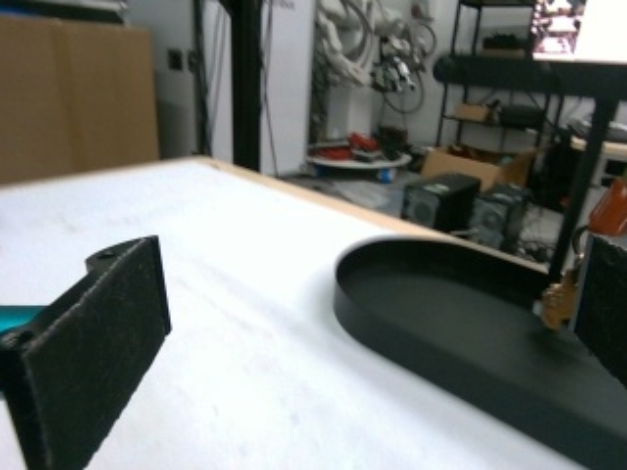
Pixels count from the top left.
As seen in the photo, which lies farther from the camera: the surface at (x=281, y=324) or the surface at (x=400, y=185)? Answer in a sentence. The surface at (x=400, y=185) is further.
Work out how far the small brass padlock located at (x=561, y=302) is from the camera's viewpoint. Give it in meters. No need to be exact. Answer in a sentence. The camera is 0.31 m from the small brass padlock located at (x=561, y=302).
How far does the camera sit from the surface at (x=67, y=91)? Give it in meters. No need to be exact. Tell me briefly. Roughly 1.75 m from the viewpoint.
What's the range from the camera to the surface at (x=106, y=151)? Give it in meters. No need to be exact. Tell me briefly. Maybe 1.96 m.
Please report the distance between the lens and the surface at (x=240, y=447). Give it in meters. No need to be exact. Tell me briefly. Depth: 0.22 m.
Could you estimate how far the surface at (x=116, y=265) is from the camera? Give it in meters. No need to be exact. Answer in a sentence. It's roughly 0.07 m from the lens.
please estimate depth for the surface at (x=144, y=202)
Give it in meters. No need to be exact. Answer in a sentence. The surface at (x=144, y=202) sits about 0.54 m away.
